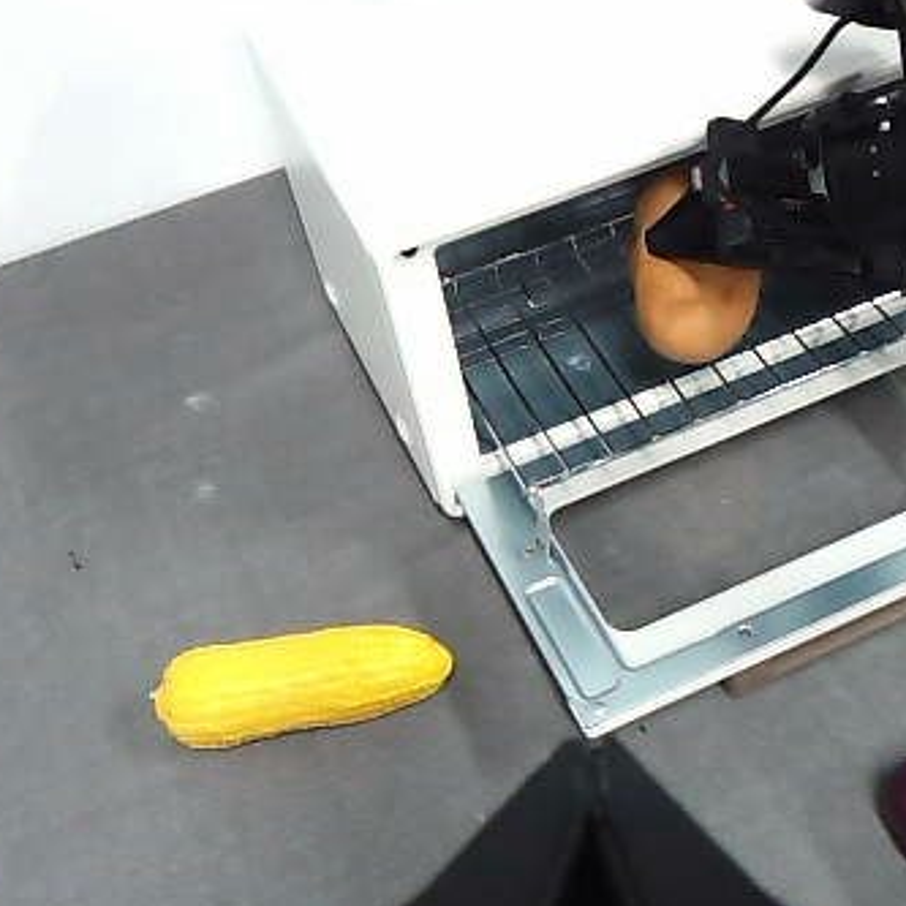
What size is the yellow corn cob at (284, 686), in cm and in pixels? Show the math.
Actual size ≈ 13.5 cm
Endpoints: (156, 705), (452, 662)
Apparent size = sqrt((452 - 156)^2 + (705 - 662)^2) = 299 px
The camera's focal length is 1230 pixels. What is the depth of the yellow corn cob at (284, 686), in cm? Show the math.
Distance from the camera = focal length * actual size / apparent size = 1230 * 13.5 / 299 = 55.5 cm
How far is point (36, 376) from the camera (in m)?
0.758
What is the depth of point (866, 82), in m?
0.529
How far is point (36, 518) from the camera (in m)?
0.687
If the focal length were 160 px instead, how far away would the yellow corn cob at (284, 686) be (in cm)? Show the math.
Distance from the camera = focal length * actual size / apparent size = 160 * 13.5 / 299 = 7.2 cm
